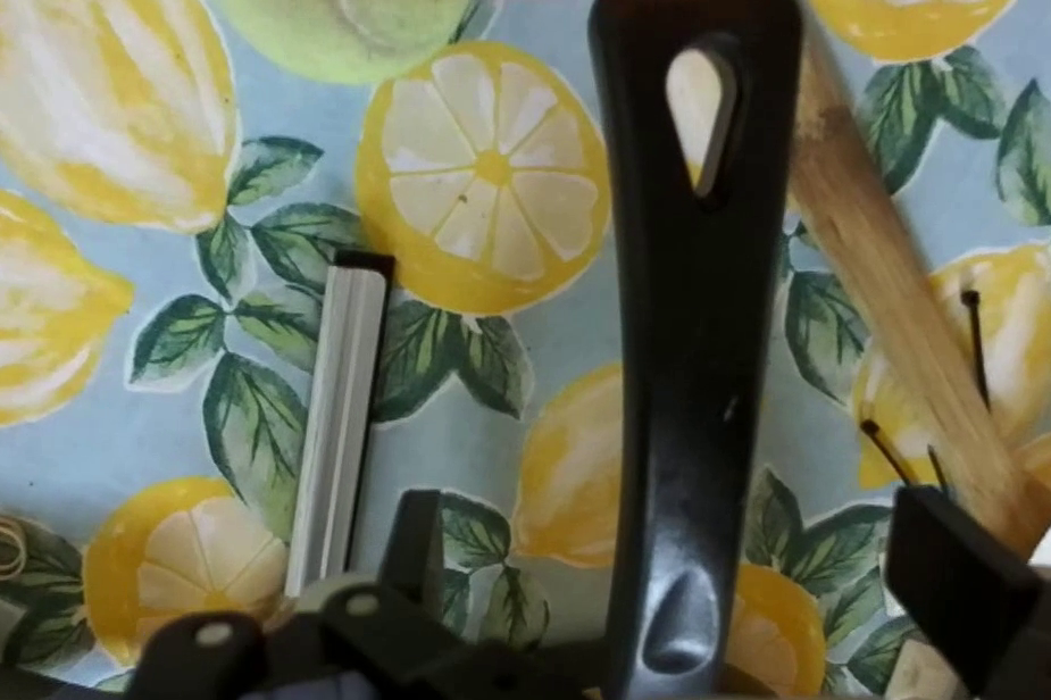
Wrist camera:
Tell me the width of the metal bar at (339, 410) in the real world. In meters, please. 0.018 m.
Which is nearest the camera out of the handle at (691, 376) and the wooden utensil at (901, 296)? The handle.
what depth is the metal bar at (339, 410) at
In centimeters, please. 24.8 cm.
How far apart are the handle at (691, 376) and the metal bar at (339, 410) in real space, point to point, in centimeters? 12.9 cm.
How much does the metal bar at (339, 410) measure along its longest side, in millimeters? 101 mm.
